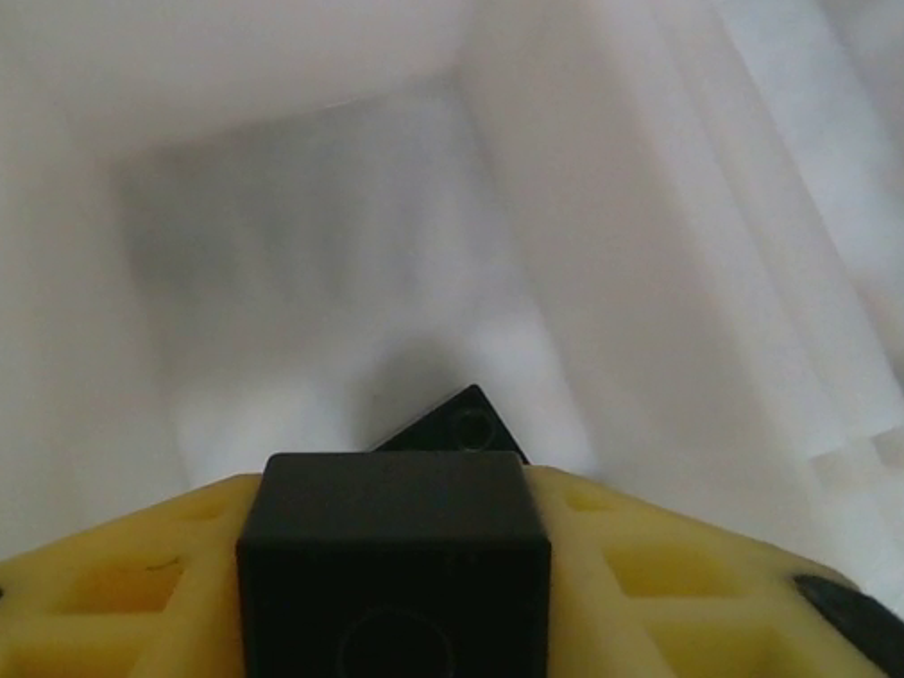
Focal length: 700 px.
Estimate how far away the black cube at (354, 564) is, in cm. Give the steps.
Physical size: about 3.1 cm
Opposite edges: (238, 564), (550, 564)
Size in the image = 550 - 238 = 312 px
Distance = focal length * physical size / size in the image = 700 * 3.1 / 312 = 7.0 cm
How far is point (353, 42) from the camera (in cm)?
16.2
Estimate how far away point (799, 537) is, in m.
0.105
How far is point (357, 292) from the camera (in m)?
0.182
